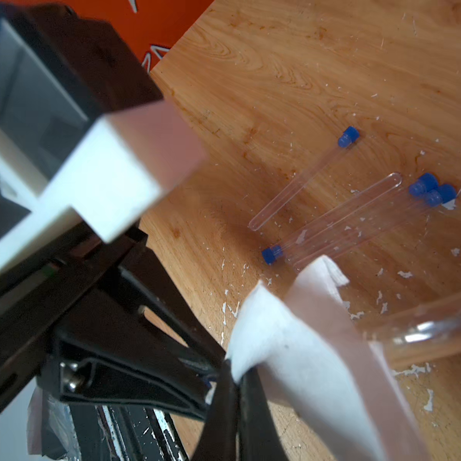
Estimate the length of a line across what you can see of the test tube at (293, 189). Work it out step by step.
Physical size ≈ 16.4 cm
Endpoints: (251, 229), (357, 130)
Apparent size = √((357 − 251)² + (229 − 130)²) = 145 px
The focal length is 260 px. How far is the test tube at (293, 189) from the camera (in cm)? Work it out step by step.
Depth = focal length × physical size / apparent size = 260 × 16.4 / 145 = 29.4 cm
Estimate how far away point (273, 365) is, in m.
0.08
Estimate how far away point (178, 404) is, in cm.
12.1
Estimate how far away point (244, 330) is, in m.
0.09
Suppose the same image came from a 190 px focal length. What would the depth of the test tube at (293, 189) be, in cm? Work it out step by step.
Depth = focal length × physical size / apparent size = 190 × 16.4 / 145 = 21.5 cm
